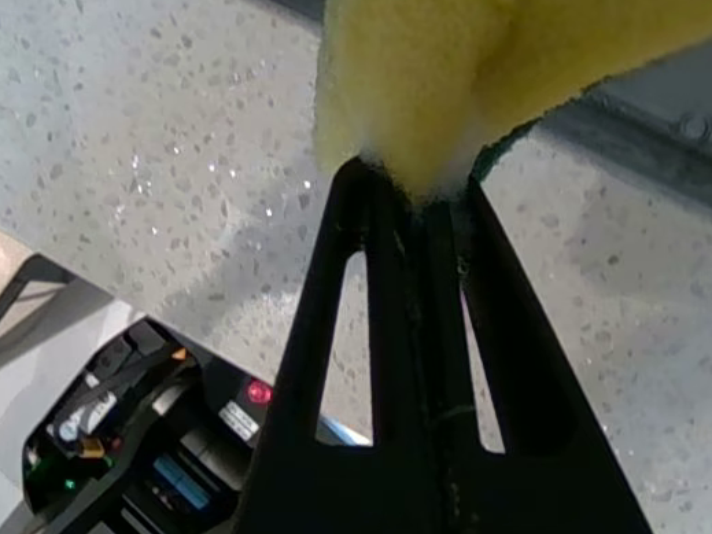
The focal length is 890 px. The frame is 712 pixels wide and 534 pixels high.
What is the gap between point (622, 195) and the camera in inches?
9.59

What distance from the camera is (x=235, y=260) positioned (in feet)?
0.87

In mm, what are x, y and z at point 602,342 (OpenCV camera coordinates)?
(69, 21, 252)

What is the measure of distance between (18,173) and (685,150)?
0.31 metres

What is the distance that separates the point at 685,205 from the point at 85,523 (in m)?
0.91

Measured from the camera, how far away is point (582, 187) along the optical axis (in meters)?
0.25

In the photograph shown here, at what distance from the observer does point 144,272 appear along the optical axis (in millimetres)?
272

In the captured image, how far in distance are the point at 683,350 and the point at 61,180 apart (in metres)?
0.19

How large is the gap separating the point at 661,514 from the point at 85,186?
0.642 ft

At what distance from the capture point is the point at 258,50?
25.4 centimetres

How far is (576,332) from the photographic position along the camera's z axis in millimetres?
248

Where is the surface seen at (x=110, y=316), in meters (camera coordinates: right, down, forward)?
(-0.295, 0.060, 1.058)

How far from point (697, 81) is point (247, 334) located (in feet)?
0.91

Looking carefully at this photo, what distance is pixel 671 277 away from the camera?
0.24 metres

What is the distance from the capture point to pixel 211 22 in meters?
0.26

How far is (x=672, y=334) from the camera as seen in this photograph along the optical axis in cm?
24.8

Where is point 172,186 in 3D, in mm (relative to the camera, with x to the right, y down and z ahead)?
(-56, -24, 266)
